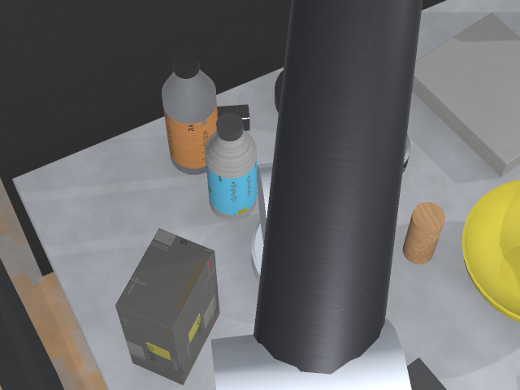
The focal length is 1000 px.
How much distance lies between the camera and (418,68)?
131.3 cm

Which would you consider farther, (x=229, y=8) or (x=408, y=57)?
(x=229, y=8)

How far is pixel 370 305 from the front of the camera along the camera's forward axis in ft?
2.015

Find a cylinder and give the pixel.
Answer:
(423, 232)

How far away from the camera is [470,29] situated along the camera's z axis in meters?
1.346

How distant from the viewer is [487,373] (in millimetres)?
1136

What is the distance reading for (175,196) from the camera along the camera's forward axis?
1252mm

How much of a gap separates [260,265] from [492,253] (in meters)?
0.284

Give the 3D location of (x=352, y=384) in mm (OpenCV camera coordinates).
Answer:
(56, 114, 601)

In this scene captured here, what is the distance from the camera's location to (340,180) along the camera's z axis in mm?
601

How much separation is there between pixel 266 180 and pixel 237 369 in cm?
46.4

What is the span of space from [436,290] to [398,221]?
0.333 ft

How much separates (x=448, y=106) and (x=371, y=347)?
0.716m

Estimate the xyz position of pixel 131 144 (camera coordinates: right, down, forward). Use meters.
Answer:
(-0.167, -0.066, 1.291)

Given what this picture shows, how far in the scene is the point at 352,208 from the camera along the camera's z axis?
1.975ft

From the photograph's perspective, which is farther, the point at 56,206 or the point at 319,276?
the point at 56,206

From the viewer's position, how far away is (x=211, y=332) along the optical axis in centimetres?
116.0

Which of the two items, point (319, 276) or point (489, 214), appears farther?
point (489, 214)
